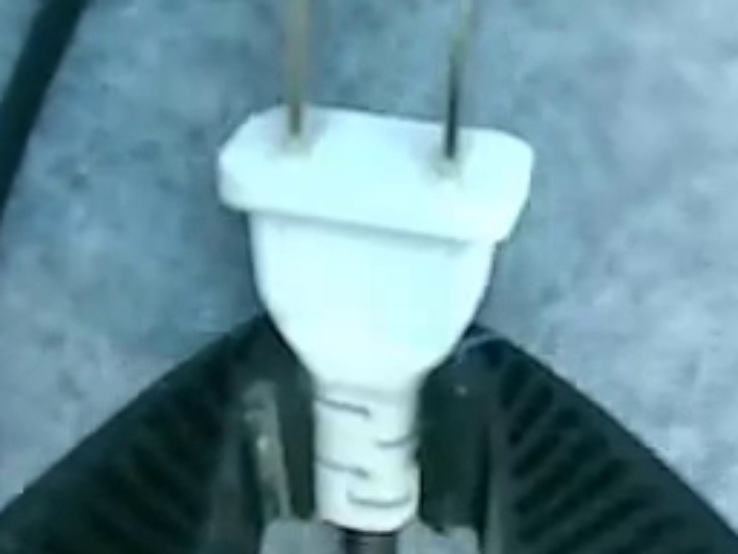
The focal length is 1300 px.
How far apart are the surface at [445, 341] and the white two-prong plug at [373, 217] in real space, point to point (centimeters)? 1.5 cm.
How far apart are the surface at [122, 339] and the surface at [632, 356] in real space, point to point (centimeters)? 4.8 cm.
How far apart are the surface at [436, 44] and the surface at [269, 405] in real space, point to point (centimeters)? 3.4 cm.
How far apart are the surface at [67, 292] and the surface at [704, 313] in real space, point to point (centimeters)? 5.9 cm.
distance from camera to the white two-prong plug at [373, 217] (centimeters)? 10.1 cm.
